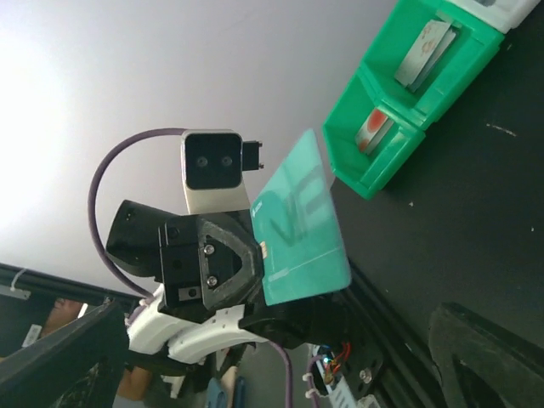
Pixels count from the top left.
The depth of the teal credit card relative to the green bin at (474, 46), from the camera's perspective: closer.
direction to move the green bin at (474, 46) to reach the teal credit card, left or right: left
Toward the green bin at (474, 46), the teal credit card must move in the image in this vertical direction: up.
